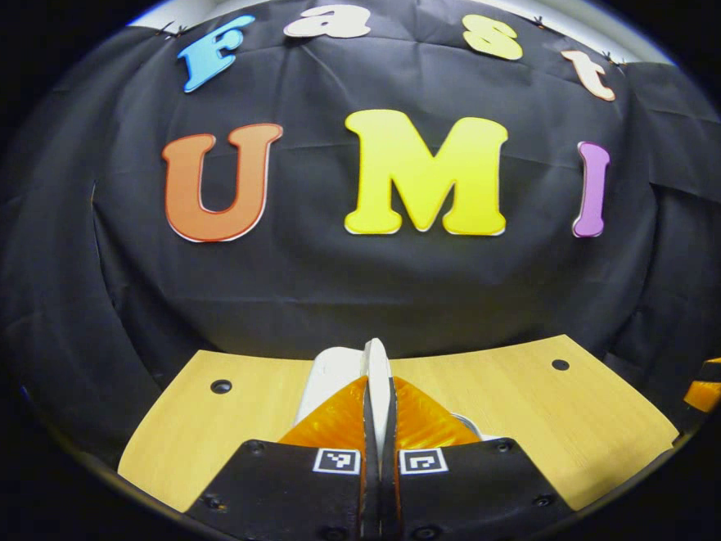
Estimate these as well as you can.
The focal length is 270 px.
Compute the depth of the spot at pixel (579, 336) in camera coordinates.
24 inches
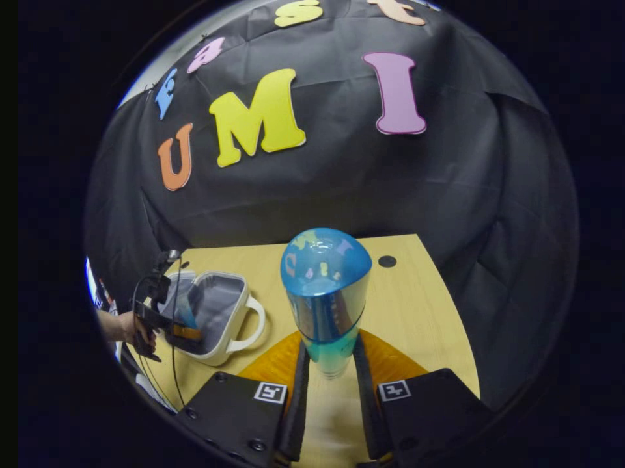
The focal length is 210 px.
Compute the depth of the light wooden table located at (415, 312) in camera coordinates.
15 inches
